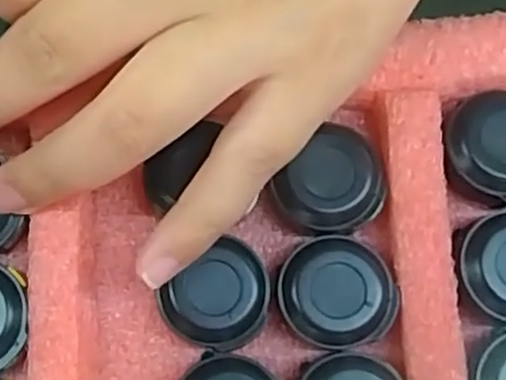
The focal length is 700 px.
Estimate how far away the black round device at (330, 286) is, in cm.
18.4
